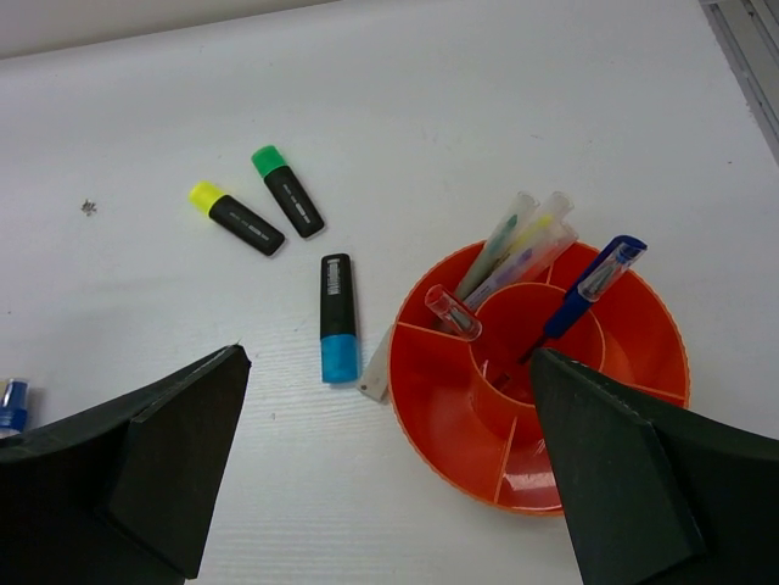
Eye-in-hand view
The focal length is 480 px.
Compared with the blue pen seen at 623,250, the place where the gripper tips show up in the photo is lower.
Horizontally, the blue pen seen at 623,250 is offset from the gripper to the right.
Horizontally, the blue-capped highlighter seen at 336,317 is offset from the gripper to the left.
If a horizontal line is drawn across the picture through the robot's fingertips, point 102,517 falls below it.
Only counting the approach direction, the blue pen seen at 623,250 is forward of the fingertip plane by 6 cm.
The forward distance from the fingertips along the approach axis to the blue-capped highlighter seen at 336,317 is 14 cm.
